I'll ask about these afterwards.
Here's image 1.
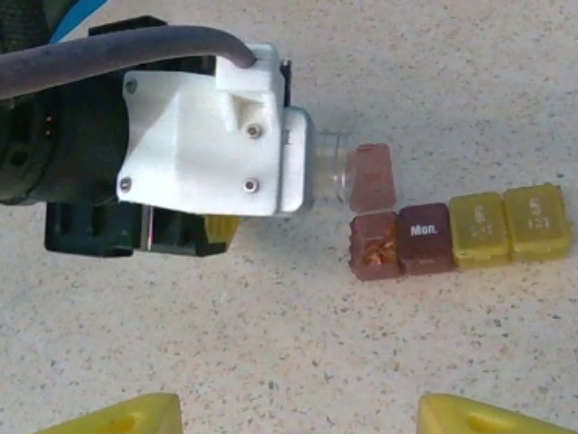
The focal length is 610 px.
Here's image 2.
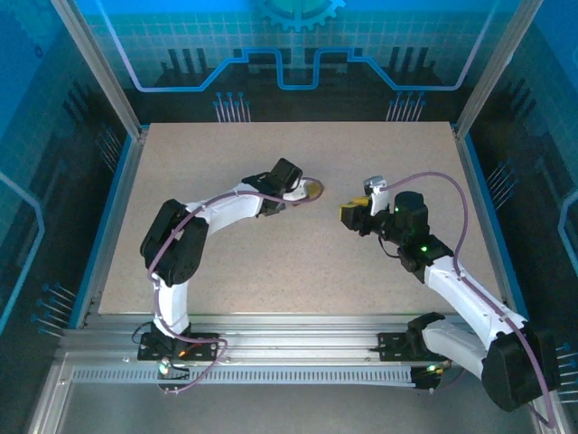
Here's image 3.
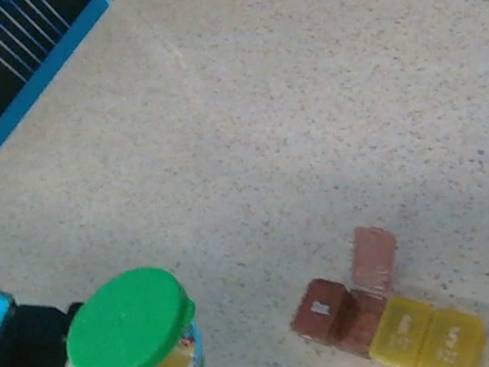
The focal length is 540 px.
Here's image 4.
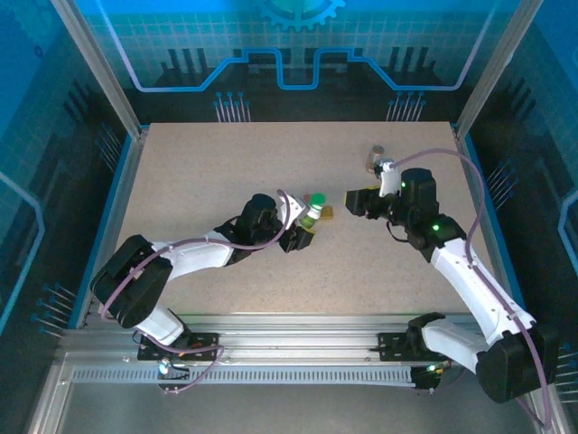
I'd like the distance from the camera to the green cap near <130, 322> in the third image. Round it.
16 centimeters
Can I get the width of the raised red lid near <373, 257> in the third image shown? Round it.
3 centimeters
